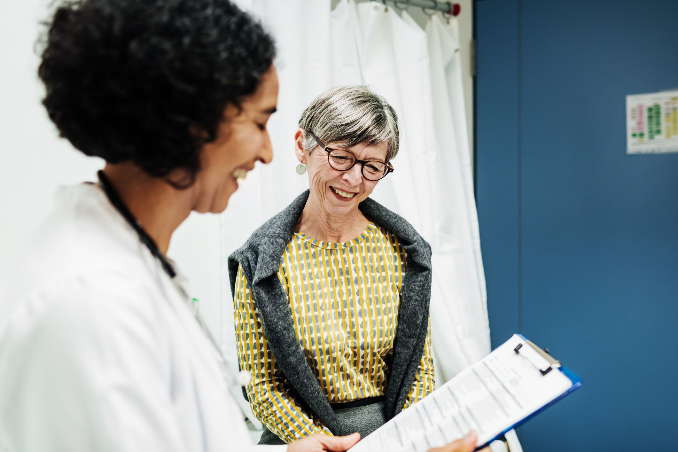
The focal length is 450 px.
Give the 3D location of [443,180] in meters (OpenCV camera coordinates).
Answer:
(0.43, -0.19, 1.86)

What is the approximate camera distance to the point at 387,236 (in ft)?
4.05

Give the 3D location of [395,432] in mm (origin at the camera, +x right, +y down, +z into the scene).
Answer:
(107, 388, 843)

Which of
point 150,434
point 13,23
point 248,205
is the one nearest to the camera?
point 150,434

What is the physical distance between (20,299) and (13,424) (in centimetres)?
12

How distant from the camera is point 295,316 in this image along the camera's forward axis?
3.56 ft

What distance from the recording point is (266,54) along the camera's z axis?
0.54 meters

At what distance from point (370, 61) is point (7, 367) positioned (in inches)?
61.2

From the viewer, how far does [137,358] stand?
1.35 ft

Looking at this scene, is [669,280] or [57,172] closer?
[57,172]

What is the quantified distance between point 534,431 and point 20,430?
207 centimetres

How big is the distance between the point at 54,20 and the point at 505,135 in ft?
6.03

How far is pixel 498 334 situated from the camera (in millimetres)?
2064

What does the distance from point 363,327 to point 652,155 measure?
4.72ft

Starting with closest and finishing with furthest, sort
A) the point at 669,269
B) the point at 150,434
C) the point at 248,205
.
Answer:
the point at 150,434
the point at 248,205
the point at 669,269

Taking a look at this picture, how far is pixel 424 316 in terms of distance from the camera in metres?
1.16

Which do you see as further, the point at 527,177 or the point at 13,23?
the point at 527,177

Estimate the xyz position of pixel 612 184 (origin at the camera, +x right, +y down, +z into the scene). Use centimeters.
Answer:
(111, -17, 183)

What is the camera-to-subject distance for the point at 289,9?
4.95 ft

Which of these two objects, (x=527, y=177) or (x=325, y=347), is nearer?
(x=325, y=347)

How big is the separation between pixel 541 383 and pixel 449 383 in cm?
21

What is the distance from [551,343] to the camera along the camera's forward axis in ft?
6.37

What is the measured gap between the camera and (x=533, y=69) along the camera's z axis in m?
1.91
